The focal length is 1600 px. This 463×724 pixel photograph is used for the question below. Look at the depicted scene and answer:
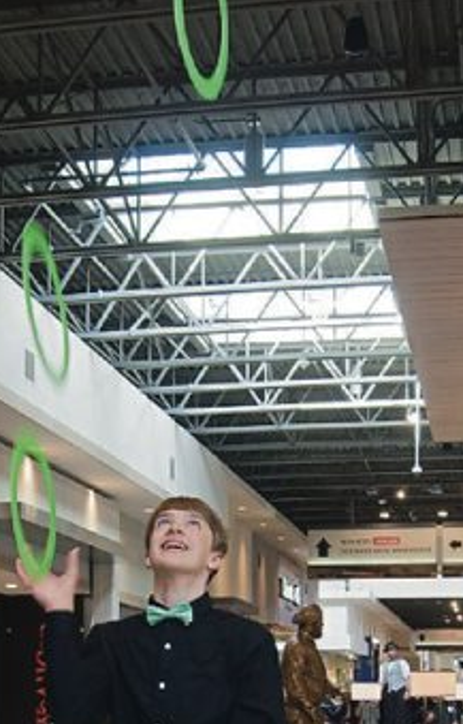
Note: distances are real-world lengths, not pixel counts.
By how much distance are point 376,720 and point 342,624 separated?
16.5 metres

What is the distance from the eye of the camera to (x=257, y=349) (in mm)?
26111

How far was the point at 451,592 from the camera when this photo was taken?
148 ft

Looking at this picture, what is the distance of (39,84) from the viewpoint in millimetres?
13822

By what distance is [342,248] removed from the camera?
72.6ft

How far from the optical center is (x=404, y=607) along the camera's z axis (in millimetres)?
59753

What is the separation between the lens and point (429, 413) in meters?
19.0

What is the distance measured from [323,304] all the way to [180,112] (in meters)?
10.9

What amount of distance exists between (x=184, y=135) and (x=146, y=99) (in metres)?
0.59

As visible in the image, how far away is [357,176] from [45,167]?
12.3ft

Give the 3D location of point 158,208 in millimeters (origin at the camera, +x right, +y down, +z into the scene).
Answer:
(-797, -1668, 17734)

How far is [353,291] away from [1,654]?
25.0ft

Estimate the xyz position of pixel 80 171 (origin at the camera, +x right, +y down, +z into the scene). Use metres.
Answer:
(-1.63, -2.02, 17.38)

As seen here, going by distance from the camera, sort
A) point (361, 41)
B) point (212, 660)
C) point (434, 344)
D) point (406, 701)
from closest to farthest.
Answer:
point (212, 660) < point (361, 41) < point (434, 344) < point (406, 701)

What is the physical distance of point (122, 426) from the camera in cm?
2208

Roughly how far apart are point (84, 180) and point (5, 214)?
1.92m

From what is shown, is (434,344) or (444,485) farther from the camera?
(444,485)

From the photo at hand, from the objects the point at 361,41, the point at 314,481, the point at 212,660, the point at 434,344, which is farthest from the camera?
the point at 314,481

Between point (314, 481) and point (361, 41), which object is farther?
point (314, 481)

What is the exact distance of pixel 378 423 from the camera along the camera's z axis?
2807 centimetres

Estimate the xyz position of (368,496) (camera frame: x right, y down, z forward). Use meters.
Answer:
(3.52, 3.46, 41.18)

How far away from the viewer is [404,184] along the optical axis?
18101 mm

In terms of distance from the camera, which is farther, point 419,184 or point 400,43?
point 419,184
